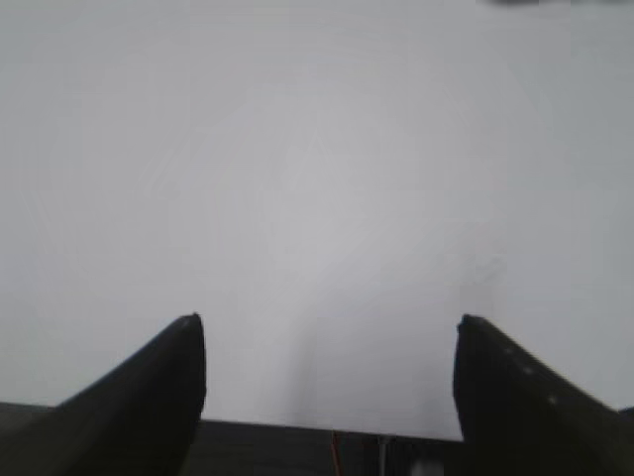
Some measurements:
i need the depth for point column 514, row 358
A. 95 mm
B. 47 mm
A. 95 mm
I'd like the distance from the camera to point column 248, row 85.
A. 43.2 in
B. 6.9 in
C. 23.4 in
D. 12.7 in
D. 12.7 in
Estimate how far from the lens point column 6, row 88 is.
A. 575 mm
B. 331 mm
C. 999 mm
B. 331 mm
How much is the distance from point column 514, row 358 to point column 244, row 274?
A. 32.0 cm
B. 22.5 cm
B. 22.5 cm
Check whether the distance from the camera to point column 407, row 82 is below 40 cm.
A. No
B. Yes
B. Yes
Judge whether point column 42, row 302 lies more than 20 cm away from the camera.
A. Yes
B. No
A. Yes
